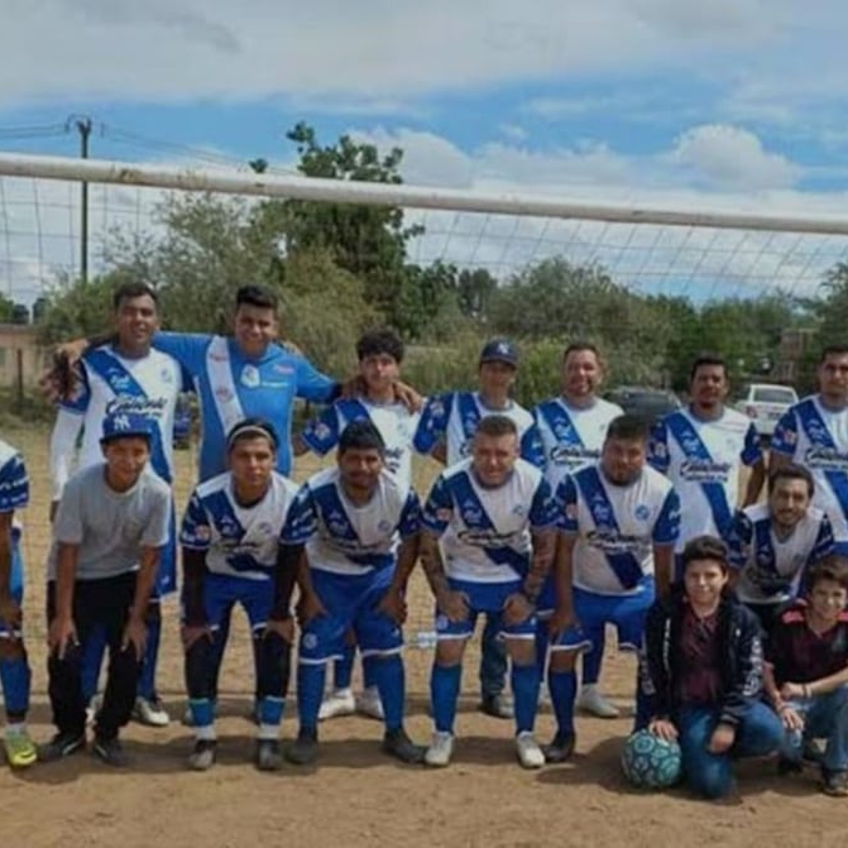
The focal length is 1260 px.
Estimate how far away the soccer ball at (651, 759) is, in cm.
521.9
